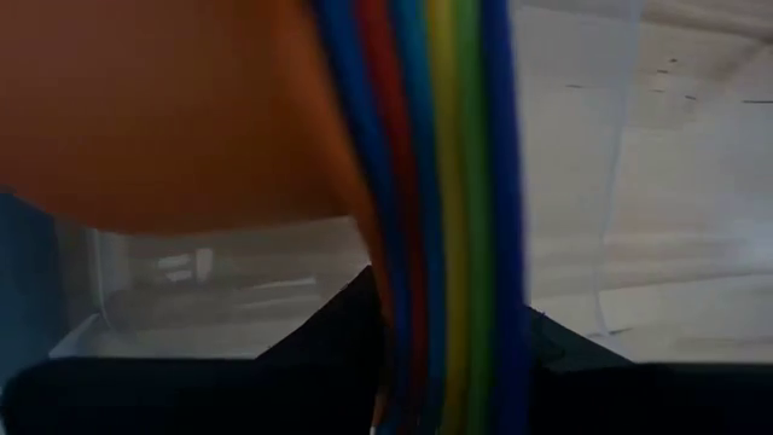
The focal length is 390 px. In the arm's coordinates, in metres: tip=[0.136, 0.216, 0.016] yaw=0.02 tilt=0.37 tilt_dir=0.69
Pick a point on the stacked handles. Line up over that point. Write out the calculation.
Stacked handles: pixel (447, 242)
Where the gripper would land: (391, 263)
Gap right in the picture ≈ -0.007 m (as if seen from straight overhead; perspective puts the point's pixel right of the landing spot)
Gap up in the picture ≈ 0.019 m
Picture right, in the arm's axes = (cos(yaw), sin(yaw)) = (cos(0.02), sin(0.02)) = (1.000, 0.020)
Picture up, in the arm's axes = (-sin(yaw), cos(yaw)) = (-0.020, 1.000)
Move = gap right · picture right + gap up · picture up = -0.007 · (1.000, 0.020) + 0.019 · (-0.020, 1.000) = (-0.007, 0.019) m
Goal = tip + move = (0.136, 0.216) + (-0.007, 0.019) = (0.129, 0.235) m
Distance to move = √((-0.007)² + 0.019²) = 0.02025 m
Lined up already (within 0.02 m)? 0.02025 ≥ 0.02, so no
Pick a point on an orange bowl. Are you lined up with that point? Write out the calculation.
Orange bowl: pixel (158, 109)
Where the gripper would land: (391, 263)
Gap right in the picture ≈ -0.069 m
Gap up in the picture ≈ 0.050 m
Picture right, in the arm's axes = (cos(yaw), sin(yaw)) = (cos(0.02), sin(0.02)) = (1.000, 0.020)
Picture up, in the arm's axes = (-sin(yaw), cos(yaw)) = (-0.020, 1.000)
Move = gap right · picture right + gap up · picture up = -0.069 · (1.000, 0.020) + 0.050 · (-0.020, 1.000) = (-0.070, 0.049) m
Goal = tip + move = (0.136, 0.216) + (-0.070, 0.049) = (0.066, 0.265) m
Distance to move = √((-0.070)² + 0.049²) = 0.085 m
Lined up (within 0.02 m)? 0.085 ≥ 0.02, so no
